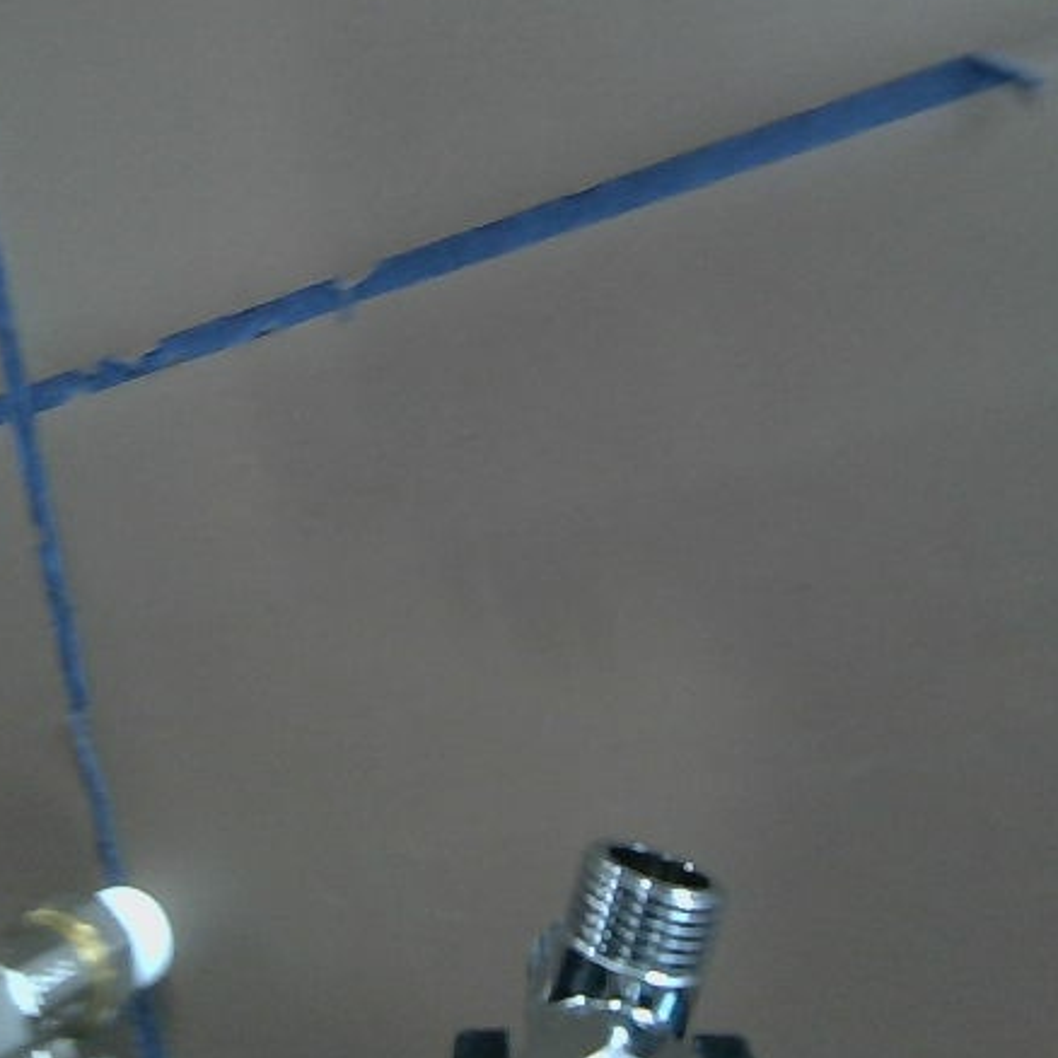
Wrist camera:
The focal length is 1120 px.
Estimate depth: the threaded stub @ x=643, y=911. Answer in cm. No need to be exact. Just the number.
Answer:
14
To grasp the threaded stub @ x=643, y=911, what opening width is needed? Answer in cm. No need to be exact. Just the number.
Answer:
2
